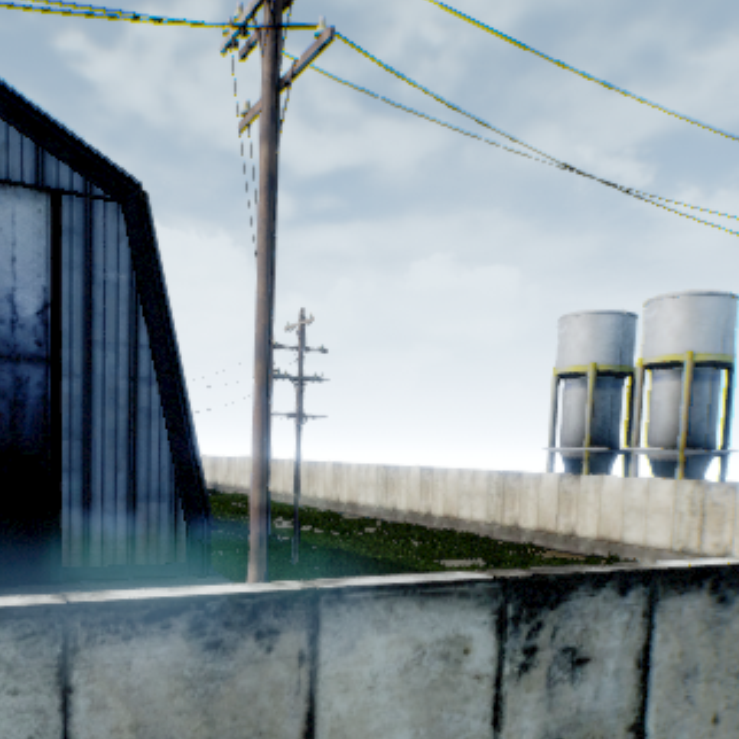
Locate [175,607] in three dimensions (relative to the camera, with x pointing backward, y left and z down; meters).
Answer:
(-3.15, 0.89, 1.09)

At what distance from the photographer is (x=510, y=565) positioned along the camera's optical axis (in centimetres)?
2793

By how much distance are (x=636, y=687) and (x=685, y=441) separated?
119 feet

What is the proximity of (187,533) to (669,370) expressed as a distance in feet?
91.6

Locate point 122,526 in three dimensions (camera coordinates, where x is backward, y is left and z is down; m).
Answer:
(-19.88, 7.08, 4.48)

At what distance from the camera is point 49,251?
1965 cm

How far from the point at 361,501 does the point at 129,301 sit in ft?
108

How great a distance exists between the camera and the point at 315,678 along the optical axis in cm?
350

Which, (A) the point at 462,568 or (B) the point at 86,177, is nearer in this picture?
(B) the point at 86,177

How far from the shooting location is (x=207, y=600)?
3.24m

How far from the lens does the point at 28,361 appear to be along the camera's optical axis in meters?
19.0

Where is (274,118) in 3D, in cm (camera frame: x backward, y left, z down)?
(-861, 111, -265)

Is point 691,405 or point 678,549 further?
point 691,405

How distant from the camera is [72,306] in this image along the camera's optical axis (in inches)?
781

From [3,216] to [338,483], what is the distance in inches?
1481

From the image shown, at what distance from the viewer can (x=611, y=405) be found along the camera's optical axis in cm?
4400

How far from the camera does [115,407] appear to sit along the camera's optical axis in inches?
793

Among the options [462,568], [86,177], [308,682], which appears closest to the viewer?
[308,682]

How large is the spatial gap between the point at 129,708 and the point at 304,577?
68.2 ft

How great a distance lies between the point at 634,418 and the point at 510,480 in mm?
7262

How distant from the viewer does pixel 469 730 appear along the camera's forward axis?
3.98m

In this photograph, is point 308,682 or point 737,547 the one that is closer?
point 308,682

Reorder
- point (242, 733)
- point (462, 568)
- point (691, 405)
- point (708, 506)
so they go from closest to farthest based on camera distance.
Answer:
point (242, 733)
point (462, 568)
point (708, 506)
point (691, 405)
